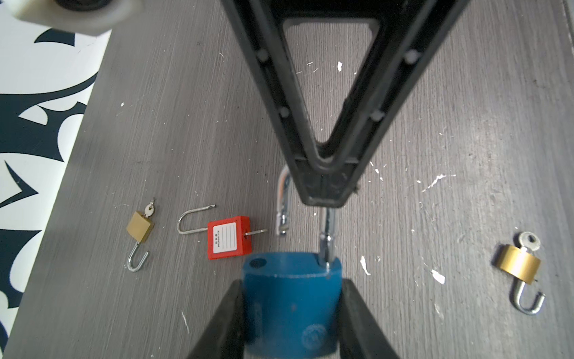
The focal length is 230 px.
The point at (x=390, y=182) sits 22.8cm from the camera.
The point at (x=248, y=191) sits 28.3cm from the camera.
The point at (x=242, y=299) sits 8.7cm from the camera.
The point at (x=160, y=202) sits 33.0cm from the camera.
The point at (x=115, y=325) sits 31.3cm from the camera.
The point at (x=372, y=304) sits 21.4cm from the camera.
